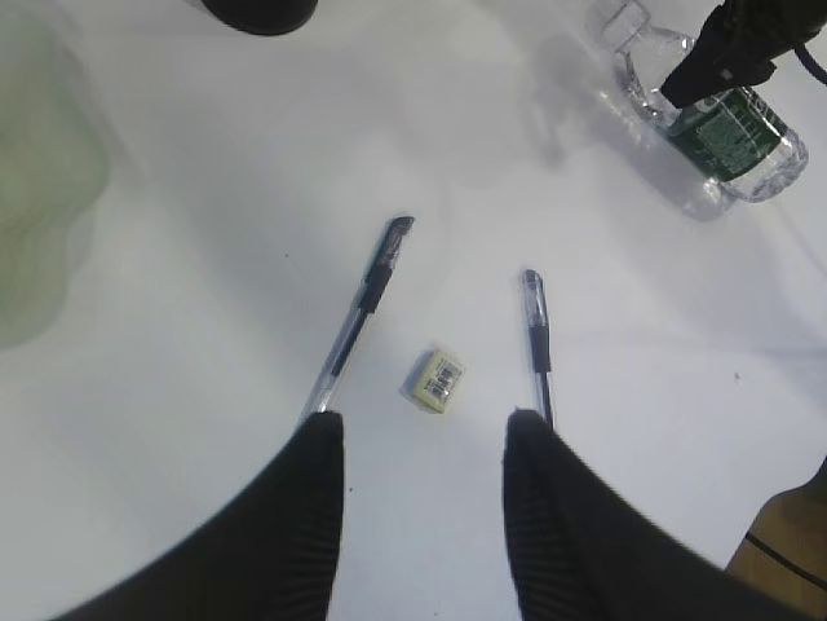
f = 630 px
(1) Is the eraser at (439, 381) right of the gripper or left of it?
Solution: Right
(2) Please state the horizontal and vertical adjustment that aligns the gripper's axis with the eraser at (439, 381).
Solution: Right: 0.011m and down: 0.111m
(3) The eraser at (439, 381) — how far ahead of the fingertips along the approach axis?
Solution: 0.226m
